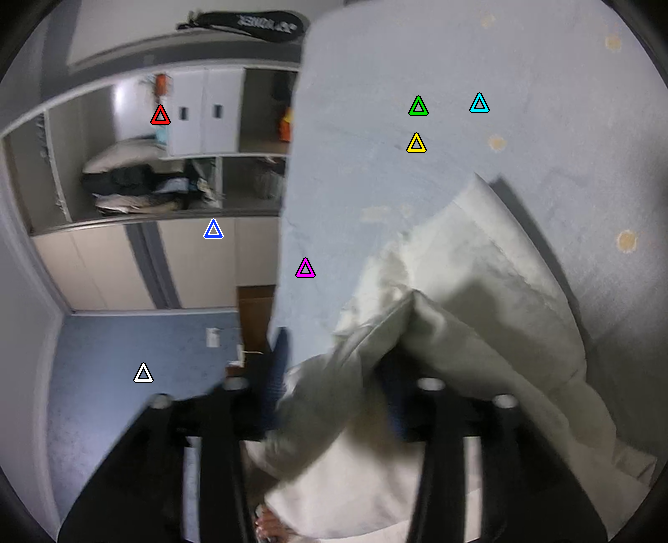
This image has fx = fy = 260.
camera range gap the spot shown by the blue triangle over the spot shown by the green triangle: 48.5 inches
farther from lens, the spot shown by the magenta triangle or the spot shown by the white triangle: The spot shown by the white triangle
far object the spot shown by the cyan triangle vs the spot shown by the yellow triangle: The spot shown by the yellow triangle
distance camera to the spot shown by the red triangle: 39.3 inches
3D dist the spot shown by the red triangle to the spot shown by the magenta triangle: 51.2 inches
